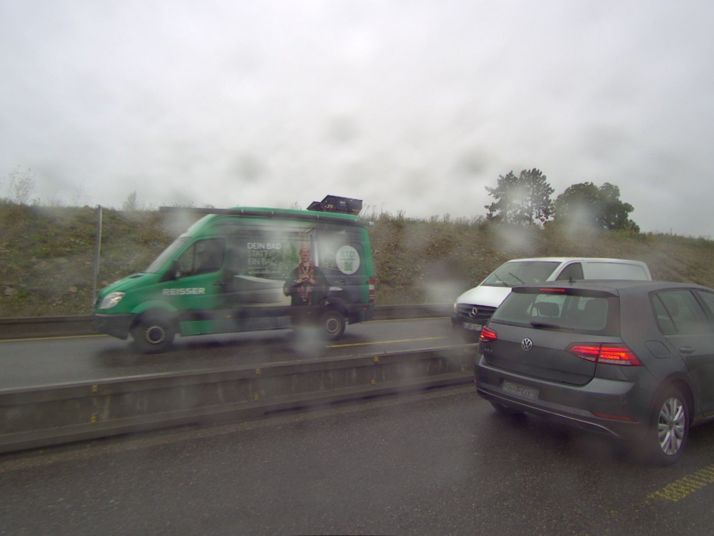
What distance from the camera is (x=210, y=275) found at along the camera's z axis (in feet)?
27.7

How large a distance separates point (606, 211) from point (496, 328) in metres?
86.3

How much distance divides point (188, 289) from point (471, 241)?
27449 millimetres

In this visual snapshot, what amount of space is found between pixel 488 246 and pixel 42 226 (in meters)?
27.8

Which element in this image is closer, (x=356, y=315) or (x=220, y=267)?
(x=220, y=267)

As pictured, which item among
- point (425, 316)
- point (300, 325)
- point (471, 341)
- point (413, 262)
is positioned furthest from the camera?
point (413, 262)

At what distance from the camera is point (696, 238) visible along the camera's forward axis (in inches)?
2135

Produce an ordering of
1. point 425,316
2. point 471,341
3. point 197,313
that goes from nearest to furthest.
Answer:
point 471,341
point 197,313
point 425,316

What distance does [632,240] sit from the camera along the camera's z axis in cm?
4724

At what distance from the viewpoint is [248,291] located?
28.8ft

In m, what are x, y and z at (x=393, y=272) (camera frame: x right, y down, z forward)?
(0.89, 0.12, 10.67)

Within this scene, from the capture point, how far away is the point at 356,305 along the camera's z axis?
1011 centimetres

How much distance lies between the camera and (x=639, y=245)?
45136 millimetres

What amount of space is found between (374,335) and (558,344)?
6.88 m

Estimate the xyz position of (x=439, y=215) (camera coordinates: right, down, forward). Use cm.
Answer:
(681, -417, 3669)

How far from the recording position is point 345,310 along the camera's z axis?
9905 millimetres

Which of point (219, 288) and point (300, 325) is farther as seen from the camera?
point (300, 325)

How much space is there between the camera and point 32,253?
55.7ft

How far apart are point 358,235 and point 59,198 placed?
19.2 m

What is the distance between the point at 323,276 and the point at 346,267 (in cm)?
65

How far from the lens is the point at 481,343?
379cm

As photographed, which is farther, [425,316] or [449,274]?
[449,274]

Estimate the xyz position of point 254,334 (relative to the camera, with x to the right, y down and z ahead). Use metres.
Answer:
(-2.10, 1.31, 8.86)
